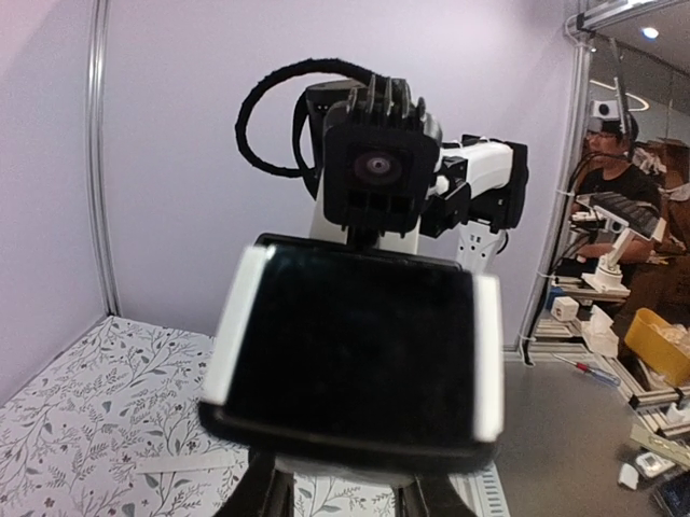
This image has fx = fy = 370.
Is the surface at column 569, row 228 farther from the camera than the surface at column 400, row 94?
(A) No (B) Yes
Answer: B
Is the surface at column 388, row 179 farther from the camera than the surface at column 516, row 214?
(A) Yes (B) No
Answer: B
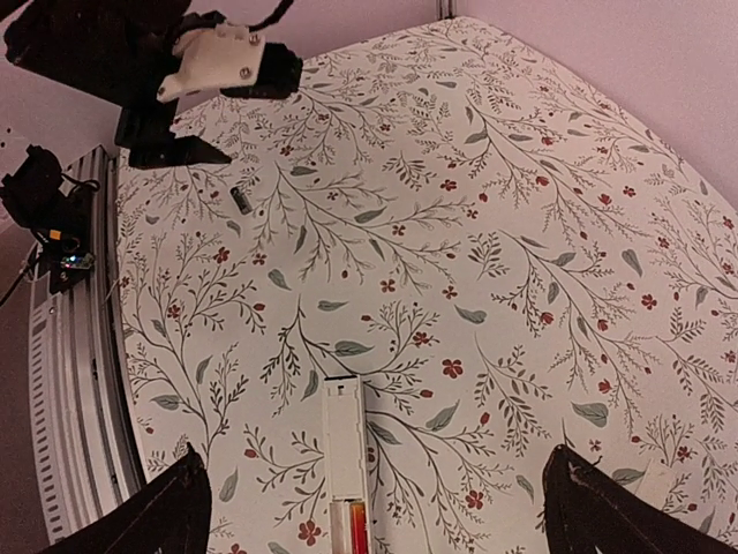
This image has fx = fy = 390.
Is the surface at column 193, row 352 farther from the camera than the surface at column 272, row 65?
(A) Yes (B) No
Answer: A
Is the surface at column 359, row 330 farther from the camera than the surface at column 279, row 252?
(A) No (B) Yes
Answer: A
